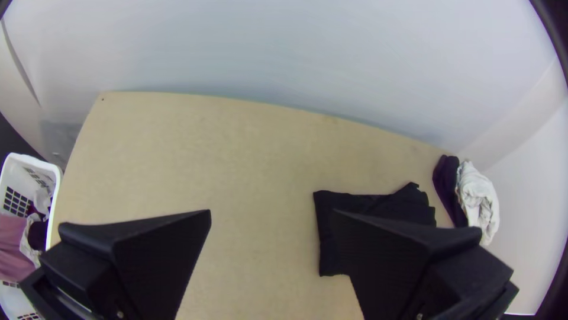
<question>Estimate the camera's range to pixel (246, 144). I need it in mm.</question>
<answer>392 millimeters</answer>
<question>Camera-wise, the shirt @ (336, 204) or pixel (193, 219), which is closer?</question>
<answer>pixel (193, 219)</answer>
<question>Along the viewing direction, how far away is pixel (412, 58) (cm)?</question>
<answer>33.5 centimeters</answer>
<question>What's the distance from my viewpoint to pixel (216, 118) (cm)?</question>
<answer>40.2 centimeters</answer>
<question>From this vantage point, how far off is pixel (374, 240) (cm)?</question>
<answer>6.8 centimeters</answer>
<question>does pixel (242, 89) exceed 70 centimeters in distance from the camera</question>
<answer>nope</answer>
